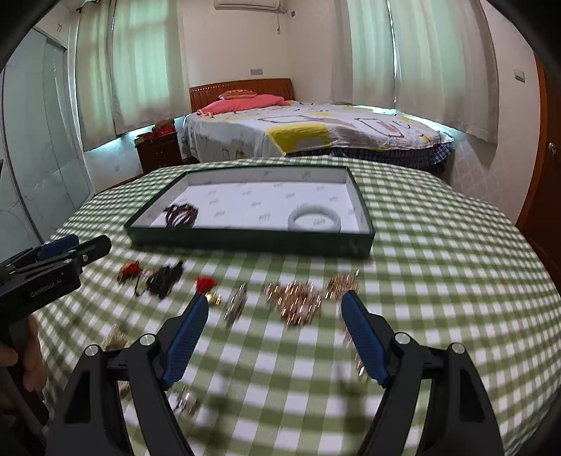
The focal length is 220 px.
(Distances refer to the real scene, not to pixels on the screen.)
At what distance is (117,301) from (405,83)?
1954 millimetres

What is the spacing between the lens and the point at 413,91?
1.040 metres

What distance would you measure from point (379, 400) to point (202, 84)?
281.4cm

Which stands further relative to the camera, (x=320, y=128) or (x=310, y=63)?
(x=310, y=63)

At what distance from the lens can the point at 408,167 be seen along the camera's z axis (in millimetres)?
919

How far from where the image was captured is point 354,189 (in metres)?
0.304

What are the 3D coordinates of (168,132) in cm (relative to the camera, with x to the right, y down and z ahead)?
(-105.8, -109.3, 177.1)

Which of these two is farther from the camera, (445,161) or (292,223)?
(445,161)

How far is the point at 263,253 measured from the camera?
241mm

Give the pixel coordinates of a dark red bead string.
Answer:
(181, 214)

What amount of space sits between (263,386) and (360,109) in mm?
1932

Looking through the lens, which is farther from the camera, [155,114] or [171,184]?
[155,114]

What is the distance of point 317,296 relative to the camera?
7.25 inches

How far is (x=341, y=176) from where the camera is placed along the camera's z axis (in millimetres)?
366

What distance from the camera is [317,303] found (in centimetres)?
17.9

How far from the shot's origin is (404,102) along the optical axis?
1179mm

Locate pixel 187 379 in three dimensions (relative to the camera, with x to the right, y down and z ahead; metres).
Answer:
(-0.067, 0.106, 0.131)

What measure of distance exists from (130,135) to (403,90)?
269.2 cm

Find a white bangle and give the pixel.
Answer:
[315, 221]
